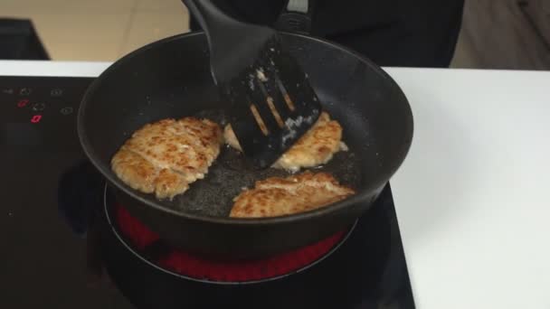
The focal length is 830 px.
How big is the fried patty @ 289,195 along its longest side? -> about 10.1cm
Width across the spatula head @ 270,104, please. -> about 8.6cm
